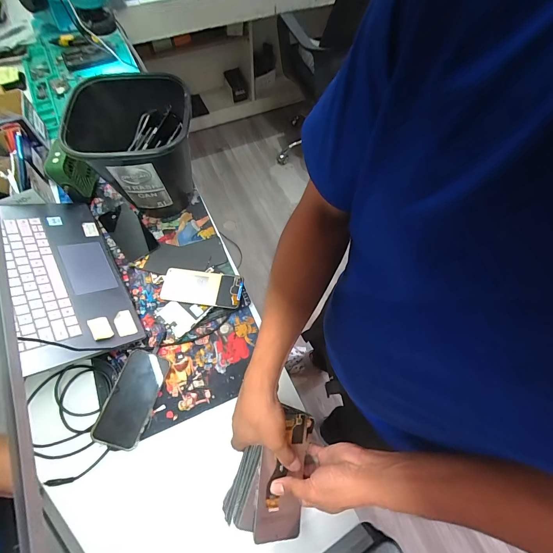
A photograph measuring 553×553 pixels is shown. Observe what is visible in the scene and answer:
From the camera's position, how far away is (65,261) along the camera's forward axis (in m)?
0.586

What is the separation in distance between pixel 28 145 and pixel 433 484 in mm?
985

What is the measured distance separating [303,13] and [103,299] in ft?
5.149

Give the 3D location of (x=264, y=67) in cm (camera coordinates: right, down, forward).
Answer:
(-7.7, -130.1, 191.0)

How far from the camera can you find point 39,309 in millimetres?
508

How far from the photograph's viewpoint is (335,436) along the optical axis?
110.7 centimetres

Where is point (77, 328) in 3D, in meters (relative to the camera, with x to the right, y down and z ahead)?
(-0.336, 0.087, 0.517)

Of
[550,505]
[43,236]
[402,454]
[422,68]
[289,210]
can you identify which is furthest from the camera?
[289,210]

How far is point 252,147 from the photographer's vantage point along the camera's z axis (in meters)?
1.927

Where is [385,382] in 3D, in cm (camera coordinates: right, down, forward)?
(10.8, 10.4, 30.3)

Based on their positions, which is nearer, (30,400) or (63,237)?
(30,400)

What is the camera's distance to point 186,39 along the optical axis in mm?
1251

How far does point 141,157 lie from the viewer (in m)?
0.501

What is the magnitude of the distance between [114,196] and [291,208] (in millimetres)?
1301

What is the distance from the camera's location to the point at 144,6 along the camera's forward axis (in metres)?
1.094

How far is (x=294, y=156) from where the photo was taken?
1.846 m

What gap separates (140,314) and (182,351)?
0.376 feet

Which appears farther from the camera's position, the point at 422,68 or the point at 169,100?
the point at 169,100

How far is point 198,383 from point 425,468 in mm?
369

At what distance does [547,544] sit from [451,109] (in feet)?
1.205

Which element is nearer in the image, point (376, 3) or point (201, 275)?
point (376, 3)

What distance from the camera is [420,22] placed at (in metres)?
0.176

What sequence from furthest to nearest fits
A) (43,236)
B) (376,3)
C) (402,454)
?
(43,236) > (402,454) > (376,3)
